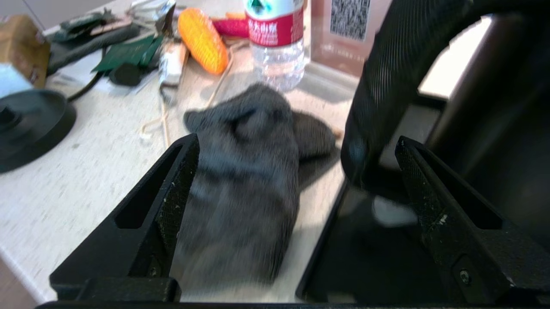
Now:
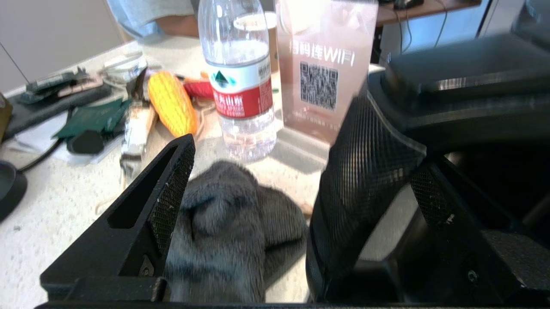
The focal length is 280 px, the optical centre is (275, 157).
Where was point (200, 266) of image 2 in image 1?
[243, 169]
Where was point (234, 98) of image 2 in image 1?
[269, 26]
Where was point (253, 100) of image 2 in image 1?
[286, 28]
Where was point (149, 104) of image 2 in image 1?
[180, 41]
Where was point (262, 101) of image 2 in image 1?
[294, 31]
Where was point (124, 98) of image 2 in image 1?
[155, 35]
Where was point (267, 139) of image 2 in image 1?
[296, 72]
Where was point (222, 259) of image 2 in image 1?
[262, 162]
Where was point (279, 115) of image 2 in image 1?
[307, 51]
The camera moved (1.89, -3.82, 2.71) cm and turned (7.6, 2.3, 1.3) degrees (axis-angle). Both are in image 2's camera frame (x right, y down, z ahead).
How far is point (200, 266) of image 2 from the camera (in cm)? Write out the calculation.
Same point in image 1: (243, 169)
Lens distortion: small
Without the rotation = (243, 169) rotated by (-7.6, -2.3, -1.3) degrees = (232, 208)
Shift in y = 208 - 266 = -58 px
Pixels from centre = 208 - 157 = 51 px
Depth = (focal length * move down - pixels from centre * move ahead) / shift = (280 * (-3.82) - 51 * 2.71) / (-58) = (-1069.6 - 138.21) / (-58) = -1207.81 / (-58) = 20.8 cm
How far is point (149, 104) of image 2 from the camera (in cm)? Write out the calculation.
Same point in image 1: (180, 41)
Lens distortion: small
Without the rotation = (180, 41) rotated by (-7.6, -2.3, -1.3) degrees = (170, 83)
Shift in x = 170 - 149 = 21 px
Pixels from centre = 170 - 275 = -105 px
Depth = (focal length * move right - pixels from centre * move ahead) / shift = (280 * 1.89 - (-105) * 2.71) / 21 = (529.2 - (-284.55)) / 21 = 813.75 / 21 = 38.8 cm
